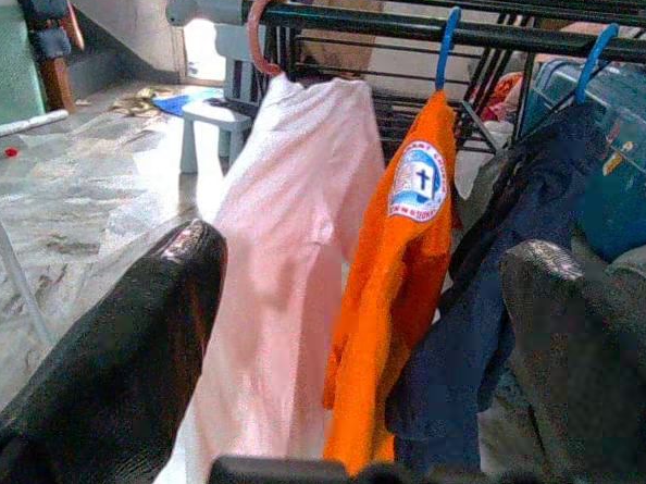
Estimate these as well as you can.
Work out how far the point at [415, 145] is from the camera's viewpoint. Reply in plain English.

Seen from the camera, the point at [415, 145] lies at a depth of 363 mm.

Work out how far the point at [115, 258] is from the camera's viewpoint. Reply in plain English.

Seen from the camera, the point at [115, 258] lies at a depth of 1371 mm.

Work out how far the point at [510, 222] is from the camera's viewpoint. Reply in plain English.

Seen from the camera, the point at [510, 222] lies at a depth of 381 mm.

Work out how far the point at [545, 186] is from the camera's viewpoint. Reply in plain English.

Seen from the camera, the point at [545, 186] lies at a depth of 382 mm.

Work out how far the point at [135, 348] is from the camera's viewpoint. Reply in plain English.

Seen from the camera, the point at [135, 348] lies at a depth of 63 mm.

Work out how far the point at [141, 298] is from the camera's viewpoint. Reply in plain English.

Seen from the camera, the point at [141, 298] lies at a depth of 69 mm.

